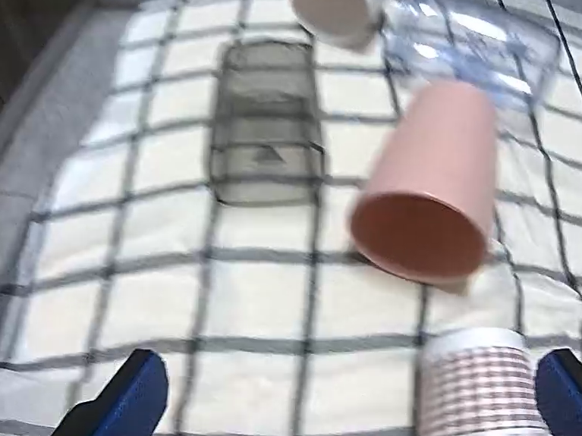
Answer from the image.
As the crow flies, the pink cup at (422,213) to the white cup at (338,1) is 19 cm.
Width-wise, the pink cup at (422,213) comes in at 6 cm.
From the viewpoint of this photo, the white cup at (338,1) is 32 cm away.
